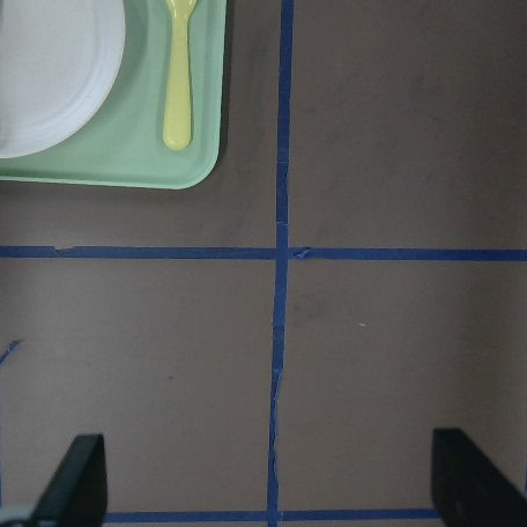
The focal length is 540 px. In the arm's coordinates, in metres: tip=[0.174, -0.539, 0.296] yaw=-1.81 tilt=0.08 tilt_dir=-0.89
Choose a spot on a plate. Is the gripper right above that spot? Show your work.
Plate: pixel (73, 54)
Spot straight below the gripper: (225, 305)
Offset right in the image ≈ -0.118 m
Offset up in the image ≈ 0.208 m
Image right, in the arm's axes = (cos(yaw), sin(yaw)) = (cos(-1.81), sin(-1.81)) = (-0.237, -0.972)
Image up, in the arm's axes = (-sin(yaw), cos(yaw)) = (0.972, -0.237)
Move = offset right × image right + offset up × image up = -0.118 × (-0.237, -0.972) + 0.208 × (0.972, -0.237) = (0.230, 0.065) m
Goal = tip + move = (0.174, -0.539) + (0.230, 0.065) = (0.404, -0.474) m
Distance to move = √(0.230² + 0.065²) = 0.239 m
Lined up (within 0.02 m)? 0.239 ≥ 0.02, so no
